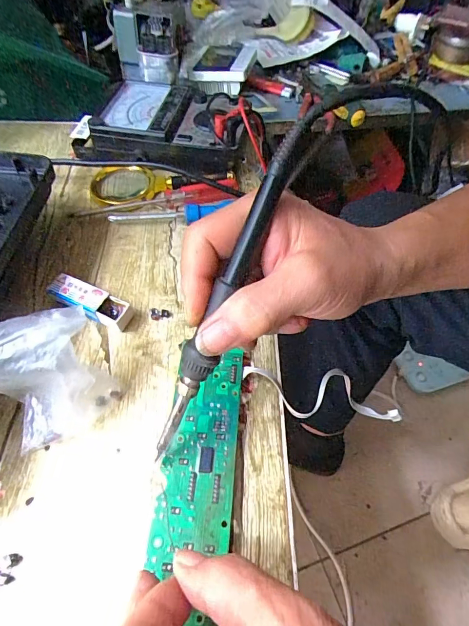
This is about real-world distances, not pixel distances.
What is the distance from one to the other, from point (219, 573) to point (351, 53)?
75.9 cm

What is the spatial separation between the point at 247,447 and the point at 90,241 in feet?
0.799

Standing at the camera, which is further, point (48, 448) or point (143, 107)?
point (143, 107)

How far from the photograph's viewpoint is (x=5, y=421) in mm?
258

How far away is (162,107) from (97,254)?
19.6cm

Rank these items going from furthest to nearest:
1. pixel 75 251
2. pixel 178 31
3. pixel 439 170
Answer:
1. pixel 439 170
2. pixel 178 31
3. pixel 75 251

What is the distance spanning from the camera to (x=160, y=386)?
0.279m

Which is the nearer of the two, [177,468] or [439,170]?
[177,468]

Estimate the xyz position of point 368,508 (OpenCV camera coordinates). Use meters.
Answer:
(0.238, 0.347, 0.668)

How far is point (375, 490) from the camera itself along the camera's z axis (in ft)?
2.254

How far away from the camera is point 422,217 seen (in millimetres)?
250

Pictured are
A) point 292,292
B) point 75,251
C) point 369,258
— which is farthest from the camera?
point 75,251

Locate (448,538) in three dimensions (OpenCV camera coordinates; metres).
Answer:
(0.364, 0.382, 0.638)

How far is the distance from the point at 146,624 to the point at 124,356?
0.602ft

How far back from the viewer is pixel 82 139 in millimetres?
432

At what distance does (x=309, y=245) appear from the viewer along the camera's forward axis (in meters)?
0.195

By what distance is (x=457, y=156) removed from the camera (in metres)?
0.827

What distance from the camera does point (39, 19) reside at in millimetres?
500

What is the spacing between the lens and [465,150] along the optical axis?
82.7cm

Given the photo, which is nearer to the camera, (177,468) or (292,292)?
(292,292)

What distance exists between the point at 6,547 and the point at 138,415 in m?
0.102

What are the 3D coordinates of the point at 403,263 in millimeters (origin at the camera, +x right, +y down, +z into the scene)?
(101, -30, 226)

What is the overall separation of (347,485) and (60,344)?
631mm
